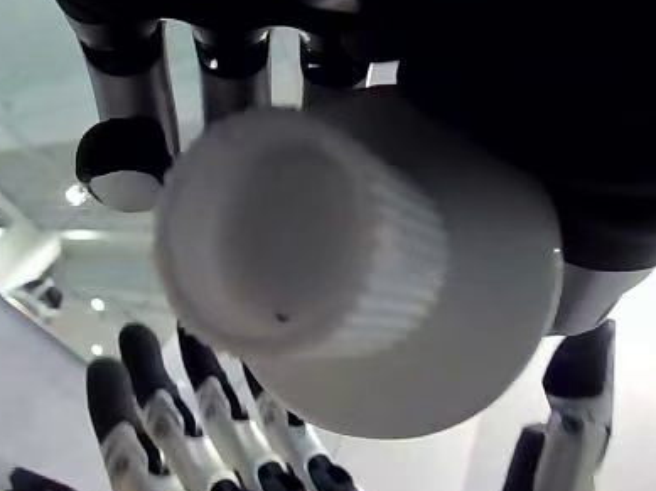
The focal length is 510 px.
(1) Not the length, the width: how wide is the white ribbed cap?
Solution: 1.5 in
